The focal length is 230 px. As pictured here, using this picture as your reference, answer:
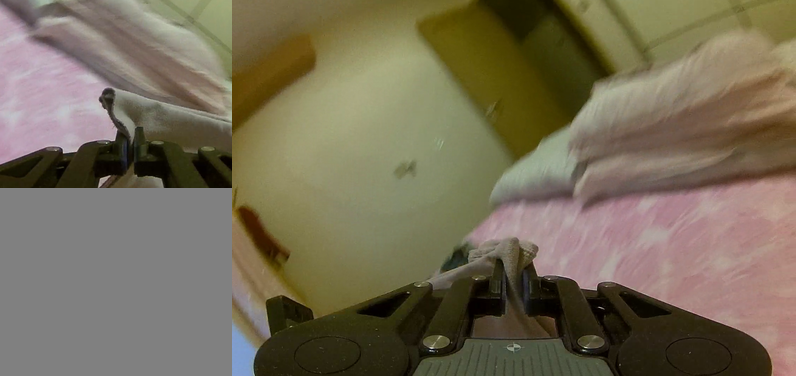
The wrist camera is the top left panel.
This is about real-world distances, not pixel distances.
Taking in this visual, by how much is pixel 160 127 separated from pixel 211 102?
674 millimetres

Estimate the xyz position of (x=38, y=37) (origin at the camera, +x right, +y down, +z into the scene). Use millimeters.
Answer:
(-267, -188, 738)

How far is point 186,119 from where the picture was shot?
0.568 feet

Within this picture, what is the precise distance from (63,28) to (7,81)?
11.05 inches

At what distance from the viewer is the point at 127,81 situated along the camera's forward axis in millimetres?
772

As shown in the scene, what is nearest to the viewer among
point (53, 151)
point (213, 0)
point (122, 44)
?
point (53, 151)

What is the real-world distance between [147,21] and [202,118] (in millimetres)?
620

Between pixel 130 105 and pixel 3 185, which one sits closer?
pixel 3 185

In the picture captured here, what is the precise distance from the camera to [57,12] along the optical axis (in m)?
0.72

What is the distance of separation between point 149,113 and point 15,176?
11.2 centimetres

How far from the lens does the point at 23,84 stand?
538mm

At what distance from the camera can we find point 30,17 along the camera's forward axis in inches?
29.70

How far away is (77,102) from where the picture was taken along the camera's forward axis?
61.2 centimetres

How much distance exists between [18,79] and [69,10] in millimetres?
307

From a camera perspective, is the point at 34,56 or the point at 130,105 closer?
the point at 130,105

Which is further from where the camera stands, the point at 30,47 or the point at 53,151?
the point at 30,47

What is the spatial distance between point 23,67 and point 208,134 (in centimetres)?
53.2

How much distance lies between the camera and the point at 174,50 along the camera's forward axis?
747mm

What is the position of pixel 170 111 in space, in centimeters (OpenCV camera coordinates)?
(4.1, 1.4, 17.1)

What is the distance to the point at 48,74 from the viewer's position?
63.1 cm

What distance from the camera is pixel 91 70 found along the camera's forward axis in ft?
2.56

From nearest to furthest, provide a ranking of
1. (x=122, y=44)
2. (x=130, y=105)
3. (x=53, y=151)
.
(x=53, y=151) → (x=130, y=105) → (x=122, y=44)

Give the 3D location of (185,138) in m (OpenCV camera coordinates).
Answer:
(0.054, 0.036, 0.175)
